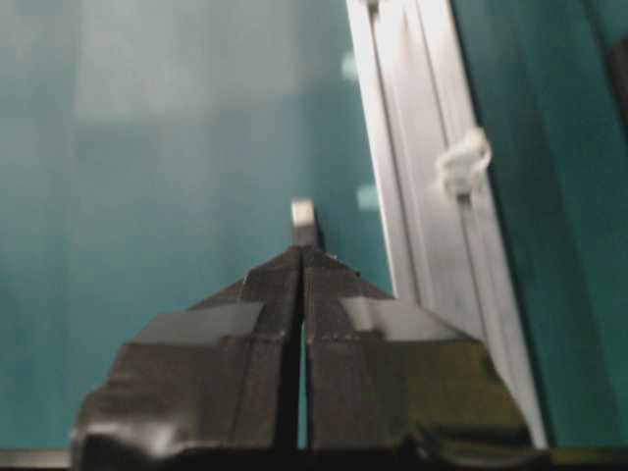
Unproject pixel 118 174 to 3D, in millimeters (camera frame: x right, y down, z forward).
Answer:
(-122, -45, 406)

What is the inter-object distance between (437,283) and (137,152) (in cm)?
20.9

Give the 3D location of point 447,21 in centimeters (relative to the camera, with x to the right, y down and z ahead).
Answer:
(8.4, -13.7, 39.0)

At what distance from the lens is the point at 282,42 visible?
0.425 meters

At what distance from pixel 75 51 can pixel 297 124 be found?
6.66 inches

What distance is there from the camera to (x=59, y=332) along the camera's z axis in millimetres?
380

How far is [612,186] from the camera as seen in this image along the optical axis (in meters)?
0.358

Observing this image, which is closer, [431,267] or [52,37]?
[431,267]

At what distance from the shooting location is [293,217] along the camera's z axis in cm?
37.6

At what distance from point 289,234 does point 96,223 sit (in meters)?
0.123

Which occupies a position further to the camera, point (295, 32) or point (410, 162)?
point (295, 32)

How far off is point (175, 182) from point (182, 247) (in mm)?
44

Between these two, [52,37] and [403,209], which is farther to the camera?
[52,37]

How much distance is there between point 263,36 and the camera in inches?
16.85

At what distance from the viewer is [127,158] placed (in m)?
0.409

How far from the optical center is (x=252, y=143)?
40.2 cm

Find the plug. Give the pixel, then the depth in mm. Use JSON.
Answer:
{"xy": [304, 222], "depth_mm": 371}

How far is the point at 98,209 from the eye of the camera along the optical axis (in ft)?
1.315
